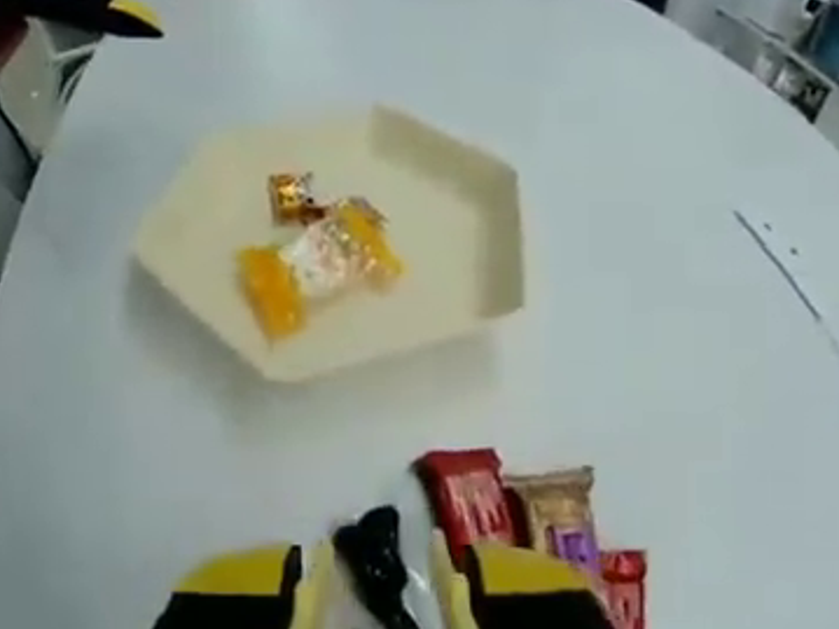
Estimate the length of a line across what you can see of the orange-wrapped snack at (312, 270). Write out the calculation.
Real span: about 7.6 cm
Endpoints: (250, 301), (383, 236)
Span in pixels = sqrt((383 - 250)^2 + (301 - 236)^2) = 148 px
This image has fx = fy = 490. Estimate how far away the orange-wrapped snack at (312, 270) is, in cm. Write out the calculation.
Distance from the camera = focal length * real span / span in pixels = 490 * 7.6 / 148 = 25.2 cm
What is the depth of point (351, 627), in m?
0.160
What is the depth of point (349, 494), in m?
0.193
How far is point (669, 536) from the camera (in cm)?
18.6
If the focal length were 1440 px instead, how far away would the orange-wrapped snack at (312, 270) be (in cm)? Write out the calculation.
Distance from the camera = focal length * real span / span in pixels = 1440 * 7.6 / 148 = 73.9 cm
